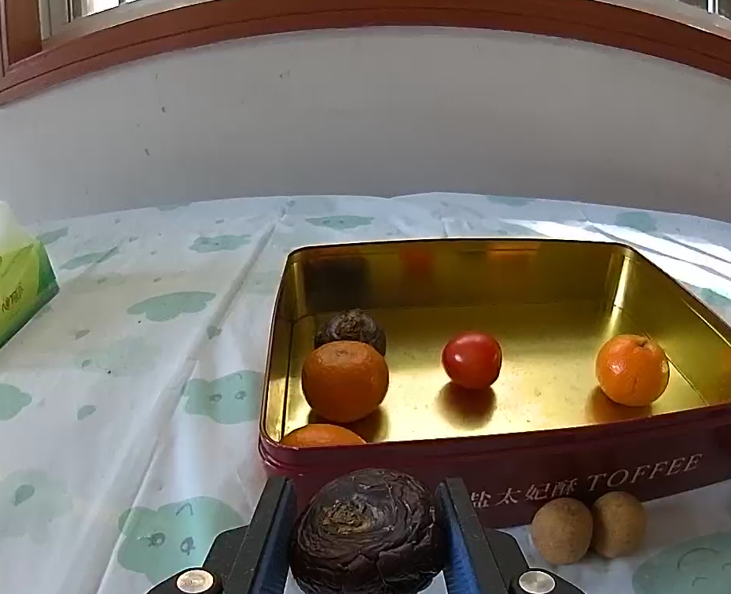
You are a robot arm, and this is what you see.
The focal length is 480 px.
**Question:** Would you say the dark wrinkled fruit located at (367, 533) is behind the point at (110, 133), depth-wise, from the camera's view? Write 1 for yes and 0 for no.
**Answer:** 0

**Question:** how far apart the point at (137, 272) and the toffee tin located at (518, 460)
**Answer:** 37.3 cm

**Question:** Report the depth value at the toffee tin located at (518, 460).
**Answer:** It's 15.1 cm away.

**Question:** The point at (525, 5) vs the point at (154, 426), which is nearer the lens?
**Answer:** the point at (154, 426)

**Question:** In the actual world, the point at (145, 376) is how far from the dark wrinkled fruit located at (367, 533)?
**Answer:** Best guess: 21.5 cm.

